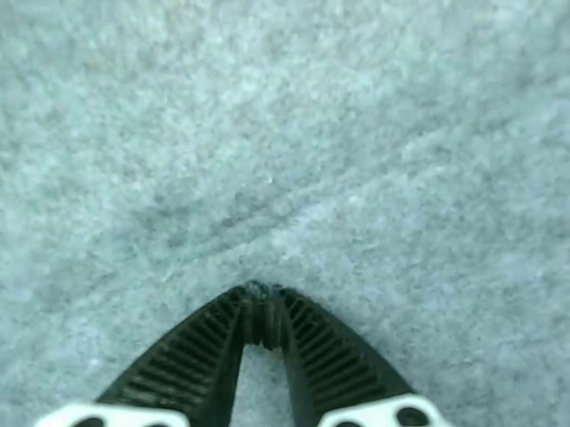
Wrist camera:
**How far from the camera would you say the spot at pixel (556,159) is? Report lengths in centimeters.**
I'd estimate 10.2 centimeters.

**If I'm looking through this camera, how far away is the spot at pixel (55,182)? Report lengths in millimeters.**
The spot at pixel (55,182) sits about 112 millimeters away.

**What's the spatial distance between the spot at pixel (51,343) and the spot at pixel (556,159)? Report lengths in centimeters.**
It comes to 15.3 centimeters.

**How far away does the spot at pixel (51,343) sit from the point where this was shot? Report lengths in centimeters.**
The depth is 12.5 centimeters.

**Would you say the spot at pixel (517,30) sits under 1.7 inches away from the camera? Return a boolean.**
false

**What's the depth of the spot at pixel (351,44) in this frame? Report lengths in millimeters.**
About 99 millimeters from the camera.

